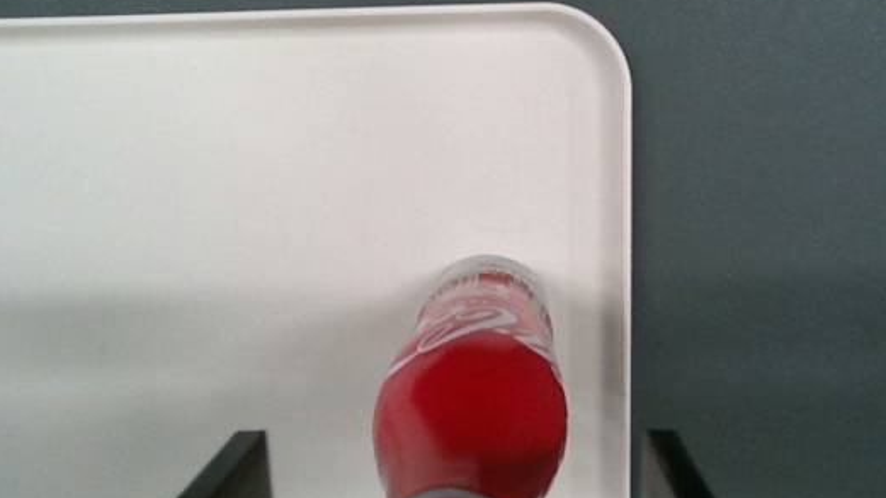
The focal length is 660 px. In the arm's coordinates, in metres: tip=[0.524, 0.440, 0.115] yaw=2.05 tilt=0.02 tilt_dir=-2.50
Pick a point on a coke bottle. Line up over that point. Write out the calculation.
Coke bottle: at (470, 415)
Spot straight below the gripper: (450, 444)
Offset right in the picture ≈ 0.006 m
Offset up in the picture ≈ 0.012 m
Picture right, in the arm's axes = (cos(yaw), sin(yaw)) = (cos(2.05), sin(2.05)) = (-0.461, 0.887)
Picture up, in the arm's axes = (-sin(yaw), cos(yaw)) = (-0.887, -0.461)
Move = offset right · picture right + offset up · picture up = 0.006 · (-0.461, 0.887) + 0.012 · (-0.887, -0.461) = (-0.013, 0.000) m
Target = tip + move = (0.524, 0.440) + (-0.013, 0.000) = (0.511, 0.440) m
Length of the move = √((-0.013)² + 0.000²) = 0.013 m
Lined up already (within 0.02 m)? 0.013 < 0.02, so yes
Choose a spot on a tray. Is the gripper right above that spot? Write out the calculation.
Tray: at (204, 215)
Spot straight below the gripper: (450, 444)
Offset right in the picture ≈ -0.113 m
Offset up in the picture ≈ 0.045 m
Picture right, in the arm's axes = (cos(yaw), sin(yaw)) = (cos(2.05), sin(2.05)) = (-0.461, 0.887)
Picture up, in the arm's axes = (-sin(yaw), cos(yaw)) = (-0.887, -0.461)
Move = offset right · picture right + offset up · picture up = -0.113 · (-0.461, 0.887) + 0.045 · (-0.887, -0.461) = (0.012, -0.121) m
Target = tip + move = (0.524, 0.440) + (0.012, -0.121) = (0.536, 0.319) m
Length of the move = √(0.012² + (-0.121)²) = 0.122 m
Lined up (within 0.02 m)? 0.122 ≥ 0.02, so no
